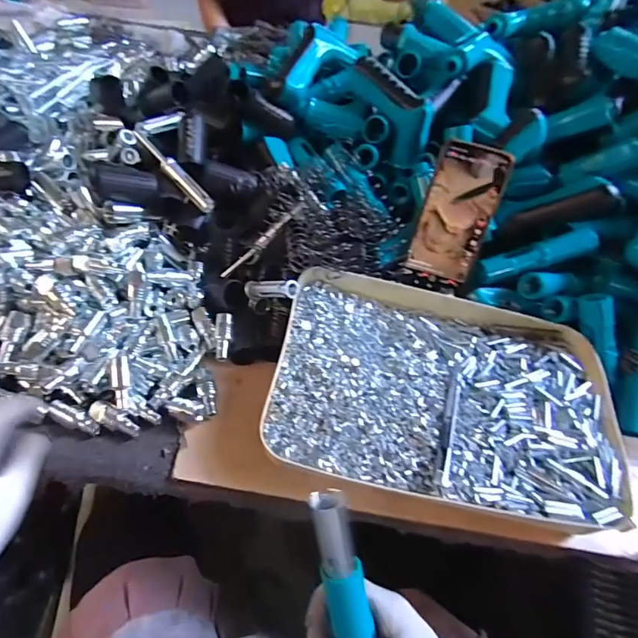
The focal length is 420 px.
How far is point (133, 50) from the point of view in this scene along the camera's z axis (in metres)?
1.004

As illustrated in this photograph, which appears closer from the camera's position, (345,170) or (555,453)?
(555,453)

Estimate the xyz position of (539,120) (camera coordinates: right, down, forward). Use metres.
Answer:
(0.236, -0.216, 0.513)

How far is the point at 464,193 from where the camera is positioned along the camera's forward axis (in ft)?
1.660

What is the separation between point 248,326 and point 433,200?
0.254 meters

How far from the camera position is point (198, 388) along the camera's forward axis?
0.419 meters

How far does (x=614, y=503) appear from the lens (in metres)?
0.389

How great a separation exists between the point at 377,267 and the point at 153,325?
26.0 cm

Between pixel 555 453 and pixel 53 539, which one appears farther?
pixel 53 539

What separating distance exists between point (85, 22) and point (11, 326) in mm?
1007

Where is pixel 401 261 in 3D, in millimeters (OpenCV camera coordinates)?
(89, -65, 504)

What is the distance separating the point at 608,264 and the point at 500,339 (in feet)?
0.485

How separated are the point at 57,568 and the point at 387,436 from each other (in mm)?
505

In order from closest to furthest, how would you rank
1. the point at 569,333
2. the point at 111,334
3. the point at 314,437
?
the point at 314,437 < the point at 111,334 < the point at 569,333

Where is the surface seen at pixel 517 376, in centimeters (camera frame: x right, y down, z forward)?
(20.1, 6.2, 46.7)

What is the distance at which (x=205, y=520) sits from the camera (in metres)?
0.562

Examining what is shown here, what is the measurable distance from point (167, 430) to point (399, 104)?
0.462m

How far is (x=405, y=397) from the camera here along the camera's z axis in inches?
16.43

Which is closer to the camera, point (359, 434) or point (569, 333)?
point (359, 434)

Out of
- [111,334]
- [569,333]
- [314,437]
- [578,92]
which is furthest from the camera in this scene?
[578,92]

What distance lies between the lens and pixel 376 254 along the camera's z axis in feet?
1.633

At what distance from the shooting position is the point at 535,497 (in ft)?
1.247

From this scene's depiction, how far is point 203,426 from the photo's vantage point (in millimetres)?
408
